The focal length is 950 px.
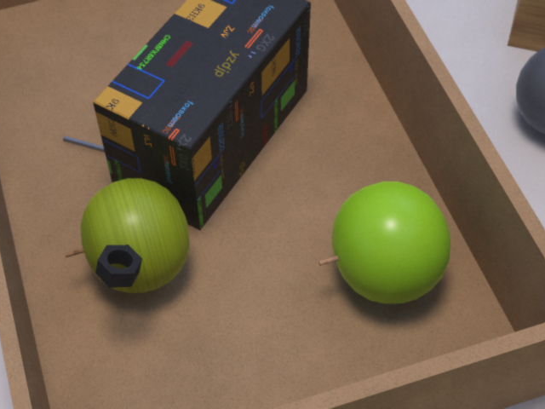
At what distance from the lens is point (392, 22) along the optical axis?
55.7 centimetres

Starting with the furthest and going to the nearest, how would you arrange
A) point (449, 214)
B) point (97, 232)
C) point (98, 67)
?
1. point (98, 67)
2. point (449, 214)
3. point (97, 232)

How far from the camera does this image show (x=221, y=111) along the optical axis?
0.496 metres

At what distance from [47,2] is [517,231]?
0.365 m

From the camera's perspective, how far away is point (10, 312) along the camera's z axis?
43.3 cm

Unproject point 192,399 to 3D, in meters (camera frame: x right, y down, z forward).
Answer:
(-0.041, 0.100, 0.486)

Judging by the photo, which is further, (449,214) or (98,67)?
(98,67)

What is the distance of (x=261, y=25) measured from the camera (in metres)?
0.531

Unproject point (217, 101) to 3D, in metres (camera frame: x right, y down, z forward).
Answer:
(-0.029, -0.054, 0.498)

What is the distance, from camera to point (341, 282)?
1.722 ft

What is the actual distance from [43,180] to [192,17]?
0.134m

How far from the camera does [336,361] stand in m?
0.498

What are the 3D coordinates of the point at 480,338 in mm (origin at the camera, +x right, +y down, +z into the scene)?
(110, 71, 506)

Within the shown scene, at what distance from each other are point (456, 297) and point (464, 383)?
89mm

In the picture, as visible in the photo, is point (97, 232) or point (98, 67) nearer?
point (97, 232)

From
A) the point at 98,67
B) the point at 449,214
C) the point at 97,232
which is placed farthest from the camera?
the point at 98,67

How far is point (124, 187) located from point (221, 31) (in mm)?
107

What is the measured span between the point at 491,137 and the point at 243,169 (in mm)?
156

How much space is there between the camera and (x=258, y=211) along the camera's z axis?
0.552m

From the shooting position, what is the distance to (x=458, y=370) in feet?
1.379

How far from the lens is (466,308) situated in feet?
1.692

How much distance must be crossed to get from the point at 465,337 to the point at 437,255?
0.057 metres
